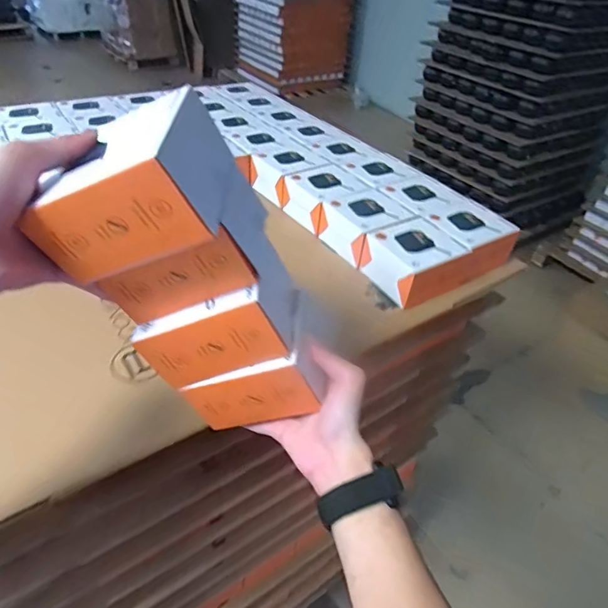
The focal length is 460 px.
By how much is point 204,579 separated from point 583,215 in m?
2.38

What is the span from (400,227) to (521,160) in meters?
1.95

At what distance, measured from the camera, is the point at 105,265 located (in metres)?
0.31

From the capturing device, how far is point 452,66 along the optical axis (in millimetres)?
2401

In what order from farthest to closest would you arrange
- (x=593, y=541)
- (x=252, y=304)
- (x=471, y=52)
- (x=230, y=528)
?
(x=471, y=52), (x=593, y=541), (x=230, y=528), (x=252, y=304)

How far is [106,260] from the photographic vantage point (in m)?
0.31

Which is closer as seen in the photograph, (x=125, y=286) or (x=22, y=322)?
(x=125, y=286)

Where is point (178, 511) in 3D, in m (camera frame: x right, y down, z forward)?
(-0.162, 0.268, 0.597)

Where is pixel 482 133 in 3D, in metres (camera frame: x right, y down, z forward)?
(0.915, -0.873, 2.375)

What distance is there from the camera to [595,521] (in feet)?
5.02

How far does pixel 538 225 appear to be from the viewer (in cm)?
257.9

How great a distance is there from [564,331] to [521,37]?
4.554 ft

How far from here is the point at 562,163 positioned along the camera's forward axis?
7.986ft

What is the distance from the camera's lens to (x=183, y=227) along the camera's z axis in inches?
11.37

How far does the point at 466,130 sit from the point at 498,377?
4.420 feet

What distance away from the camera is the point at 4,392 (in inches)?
16.93

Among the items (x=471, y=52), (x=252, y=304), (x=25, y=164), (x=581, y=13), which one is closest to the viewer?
(x=25, y=164)

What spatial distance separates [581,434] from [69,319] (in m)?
1.75

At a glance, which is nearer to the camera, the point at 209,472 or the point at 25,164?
the point at 25,164

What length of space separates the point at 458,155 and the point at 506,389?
53.01 inches

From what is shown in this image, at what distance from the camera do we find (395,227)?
2.127 ft

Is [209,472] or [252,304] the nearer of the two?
[252,304]

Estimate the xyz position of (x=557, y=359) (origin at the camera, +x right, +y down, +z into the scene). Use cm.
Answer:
(125.2, 27.4, 228.5)
